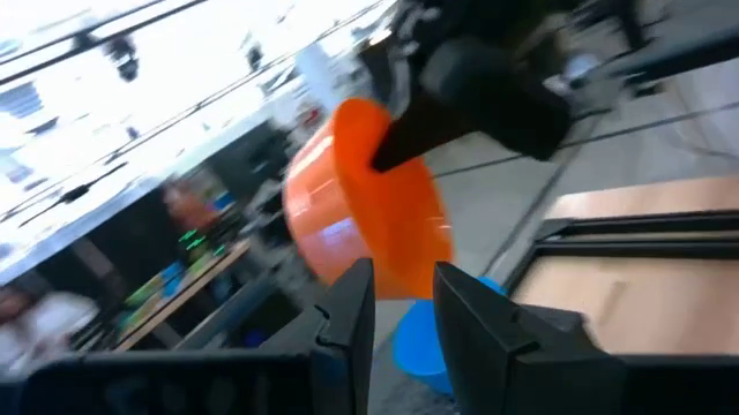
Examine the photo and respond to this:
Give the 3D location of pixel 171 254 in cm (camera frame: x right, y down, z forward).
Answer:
(-173.5, 37.8, 319.5)

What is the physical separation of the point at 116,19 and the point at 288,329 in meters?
3.91

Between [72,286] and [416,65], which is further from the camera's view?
[72,286]

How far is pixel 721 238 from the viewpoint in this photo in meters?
0.45

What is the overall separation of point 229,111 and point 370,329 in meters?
3.73

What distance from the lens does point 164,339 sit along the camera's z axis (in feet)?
9.28

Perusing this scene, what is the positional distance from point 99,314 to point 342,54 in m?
3.18

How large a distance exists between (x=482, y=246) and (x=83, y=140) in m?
3.19

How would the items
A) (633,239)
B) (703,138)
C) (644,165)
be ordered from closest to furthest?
(633,239)
(703,138)
(644,165)

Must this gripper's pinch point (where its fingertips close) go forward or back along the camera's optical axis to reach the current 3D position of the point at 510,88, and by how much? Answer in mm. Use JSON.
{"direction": "forward", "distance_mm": 33}

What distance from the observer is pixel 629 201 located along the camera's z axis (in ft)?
2.05

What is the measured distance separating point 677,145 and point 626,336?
238.5 centimetres

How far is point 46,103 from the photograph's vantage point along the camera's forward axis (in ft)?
9.29

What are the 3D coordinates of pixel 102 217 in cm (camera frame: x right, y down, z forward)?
(-219.1, 5.7, 299.1)

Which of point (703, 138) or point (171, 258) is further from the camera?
point (171, 258)

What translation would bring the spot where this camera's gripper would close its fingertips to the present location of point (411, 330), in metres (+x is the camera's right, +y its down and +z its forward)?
(0.030, 0.106, 0.280)

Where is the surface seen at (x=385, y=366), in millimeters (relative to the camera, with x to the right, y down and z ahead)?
(14, 183, 437)

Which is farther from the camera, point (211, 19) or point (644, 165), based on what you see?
point (211, 19)

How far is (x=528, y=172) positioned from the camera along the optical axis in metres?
3.07

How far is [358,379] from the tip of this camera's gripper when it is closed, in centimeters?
3.9

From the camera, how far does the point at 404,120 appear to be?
0.744 feet

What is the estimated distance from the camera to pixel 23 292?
2.74 m

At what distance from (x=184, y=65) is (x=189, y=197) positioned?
1.16 metres

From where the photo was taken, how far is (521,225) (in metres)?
2.47

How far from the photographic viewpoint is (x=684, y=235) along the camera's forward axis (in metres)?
0.50

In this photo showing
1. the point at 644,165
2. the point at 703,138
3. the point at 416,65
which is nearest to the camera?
the point at 416,65

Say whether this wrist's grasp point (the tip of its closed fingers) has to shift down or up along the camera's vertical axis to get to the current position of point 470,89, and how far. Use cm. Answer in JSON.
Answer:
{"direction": "up", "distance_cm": 6.5}
